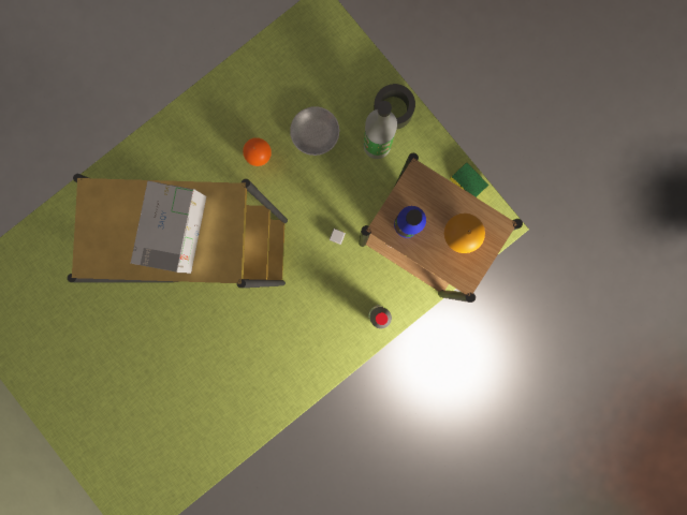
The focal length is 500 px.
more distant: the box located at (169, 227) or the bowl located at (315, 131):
the bowl
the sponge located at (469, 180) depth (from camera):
1.34 metres
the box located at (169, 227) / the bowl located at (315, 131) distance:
0.70 metres
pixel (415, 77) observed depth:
2.08 metres
